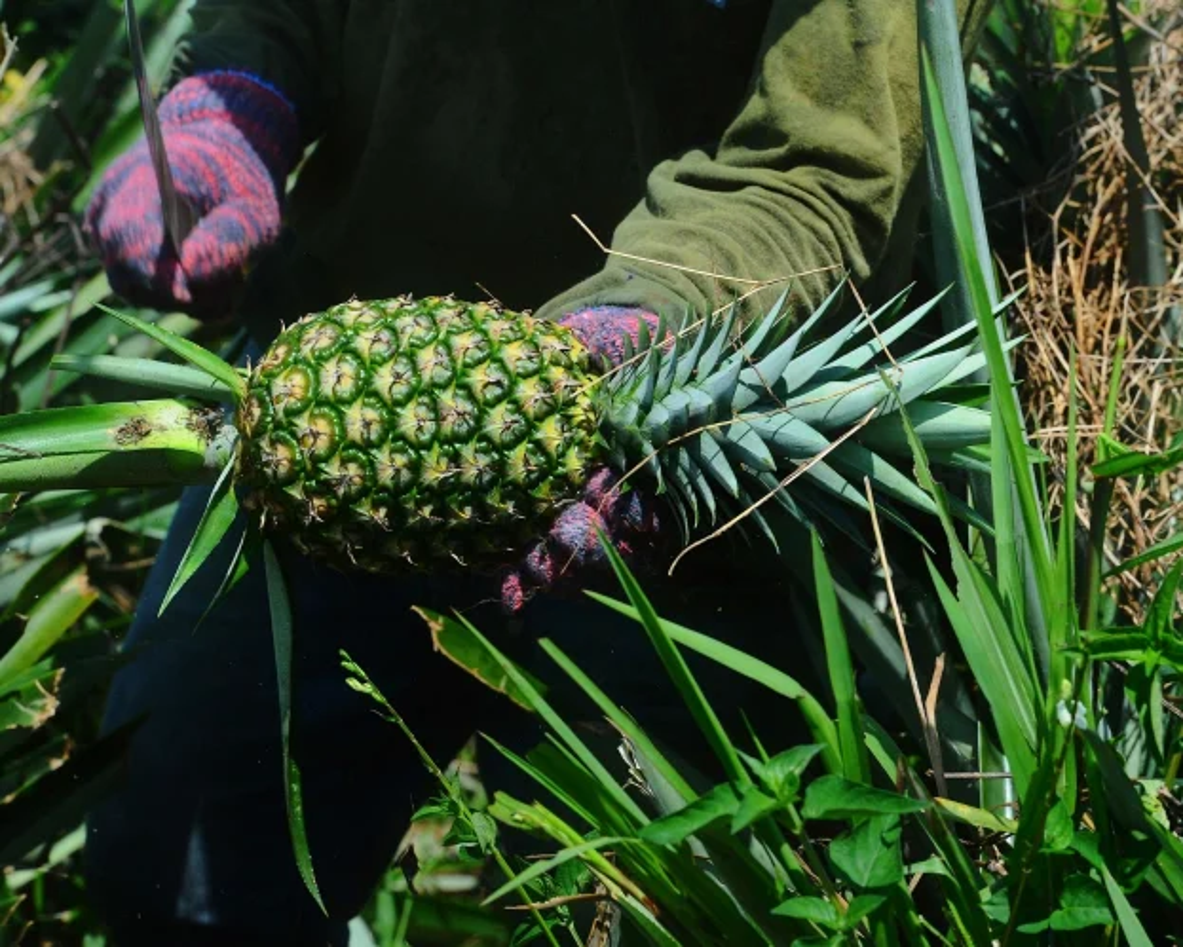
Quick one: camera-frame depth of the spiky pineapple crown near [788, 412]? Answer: 0.991 metres, roughly.
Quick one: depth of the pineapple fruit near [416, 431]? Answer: 0.988 metres, roughly.
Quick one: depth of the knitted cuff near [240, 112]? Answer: 1.247 metres, roughly.
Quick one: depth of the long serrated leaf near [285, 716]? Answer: 0.986 metres, roughly.
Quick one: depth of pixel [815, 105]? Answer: 1.093 metres, roughly.
